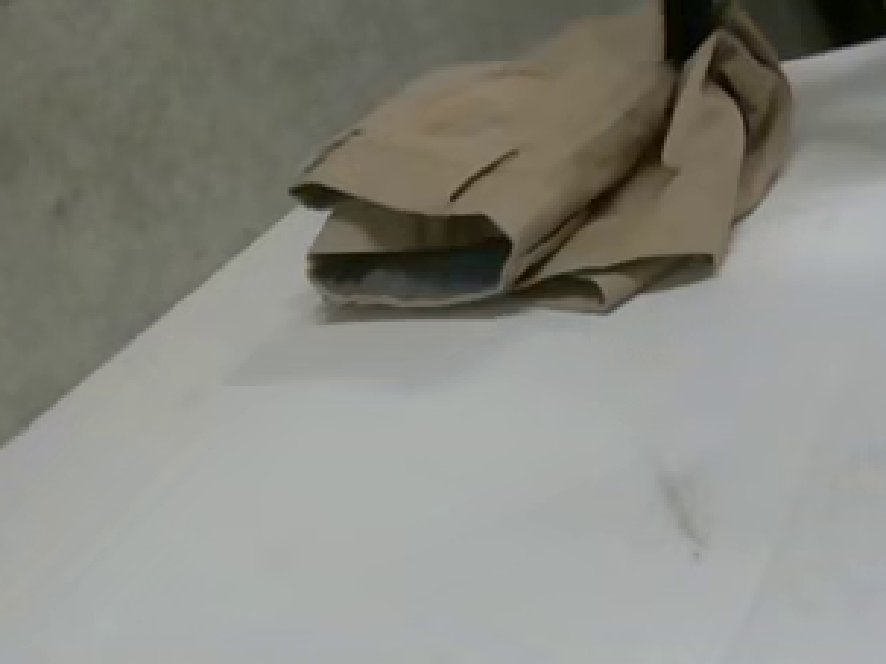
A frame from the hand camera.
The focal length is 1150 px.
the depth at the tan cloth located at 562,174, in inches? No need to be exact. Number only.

22

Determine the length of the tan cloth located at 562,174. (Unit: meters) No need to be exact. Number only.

0.27

